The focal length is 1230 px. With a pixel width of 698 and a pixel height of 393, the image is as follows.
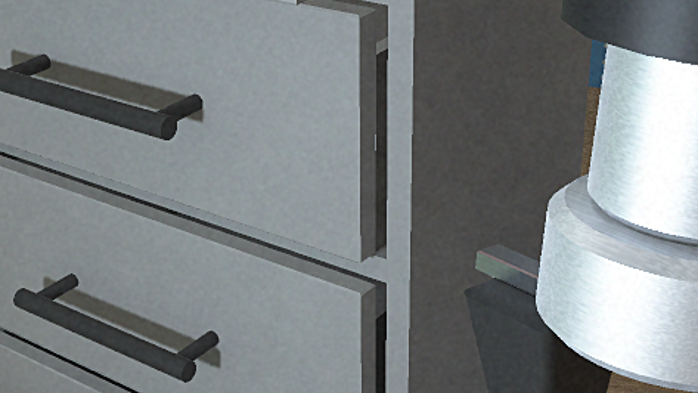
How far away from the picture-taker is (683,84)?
0.259 m

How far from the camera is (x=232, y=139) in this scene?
556 mm

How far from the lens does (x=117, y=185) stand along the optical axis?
636 mm

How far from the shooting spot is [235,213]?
0.574 meters

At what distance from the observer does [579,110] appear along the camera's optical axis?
2.137 ft

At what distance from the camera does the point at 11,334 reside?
775 millimetres

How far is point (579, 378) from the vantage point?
32.5 centimetres

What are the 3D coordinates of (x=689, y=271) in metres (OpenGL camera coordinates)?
(0.071, -0.016, -0.264)

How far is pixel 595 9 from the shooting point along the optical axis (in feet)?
0.848

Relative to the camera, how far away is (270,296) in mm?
581
